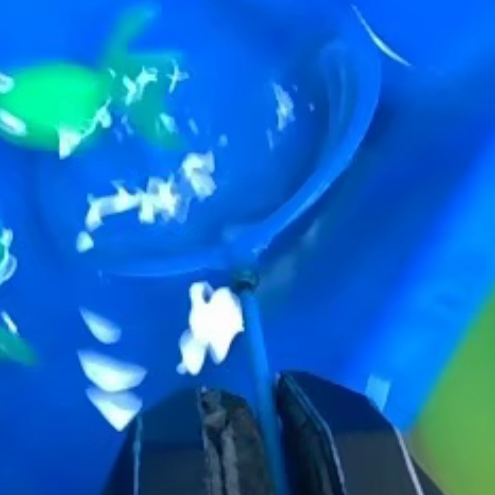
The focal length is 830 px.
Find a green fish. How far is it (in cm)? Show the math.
Location: (56, 105)
Edges: (13, 142), (179, 65)
Size in pixels = √((179 - 13)² + (142 - 65)²) = 183 px
True size ≈ 3.8 cm
Depth = focal length · true size / size in pixels = 830 · 3.8 / 183 = 17.2 cm
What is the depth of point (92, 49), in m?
0.172
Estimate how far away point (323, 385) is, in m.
0.084
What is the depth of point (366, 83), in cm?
16.2
